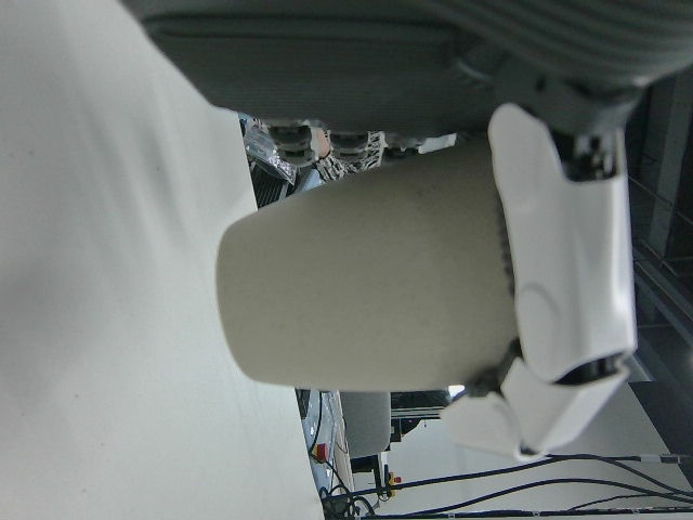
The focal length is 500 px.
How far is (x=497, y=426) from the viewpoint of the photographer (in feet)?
0.320

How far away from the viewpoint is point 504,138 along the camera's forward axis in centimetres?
7.7

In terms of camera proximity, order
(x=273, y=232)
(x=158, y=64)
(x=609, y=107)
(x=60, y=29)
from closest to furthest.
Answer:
(x=609, y=107) → (x=273, y=232) → (x=60, y=29) → (x=158, y=64)

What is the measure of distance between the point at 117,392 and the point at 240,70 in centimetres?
20.5

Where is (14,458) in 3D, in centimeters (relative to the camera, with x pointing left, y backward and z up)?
(11.6, -17.4, -7.0)

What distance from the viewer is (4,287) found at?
175 mm

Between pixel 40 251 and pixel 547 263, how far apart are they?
190 mm

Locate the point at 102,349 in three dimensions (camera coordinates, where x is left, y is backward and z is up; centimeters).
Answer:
(11.2, -22.8, -4.2)

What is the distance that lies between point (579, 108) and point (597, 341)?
0.116ft

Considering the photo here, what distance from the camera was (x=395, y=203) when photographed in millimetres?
111

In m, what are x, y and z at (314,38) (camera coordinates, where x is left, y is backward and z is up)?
(0.005, -0.071, 0.031)

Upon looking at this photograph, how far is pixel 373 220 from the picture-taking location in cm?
11.2

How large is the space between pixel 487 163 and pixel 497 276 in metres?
0.024

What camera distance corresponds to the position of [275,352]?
127mm

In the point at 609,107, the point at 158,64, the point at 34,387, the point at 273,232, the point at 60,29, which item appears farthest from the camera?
the point at 158,64

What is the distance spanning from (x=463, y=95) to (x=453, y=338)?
0.156 feet

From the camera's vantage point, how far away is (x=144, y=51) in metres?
0.288

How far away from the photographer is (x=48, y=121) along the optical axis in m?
0.203

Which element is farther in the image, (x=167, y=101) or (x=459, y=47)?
(x=167, y=101)

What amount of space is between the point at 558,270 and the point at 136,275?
234 millimetres

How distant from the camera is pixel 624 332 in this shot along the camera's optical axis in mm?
78

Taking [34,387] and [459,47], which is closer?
[459,47]
